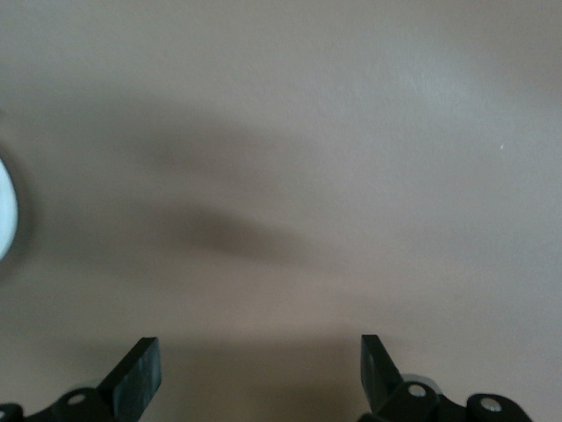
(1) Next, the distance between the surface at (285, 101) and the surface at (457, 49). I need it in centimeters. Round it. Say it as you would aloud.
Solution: Fourteen centimetres
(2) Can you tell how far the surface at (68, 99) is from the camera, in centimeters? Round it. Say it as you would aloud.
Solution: Twenty-six centimetres
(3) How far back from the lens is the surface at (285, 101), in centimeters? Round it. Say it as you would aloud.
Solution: Twenty-six centimetres
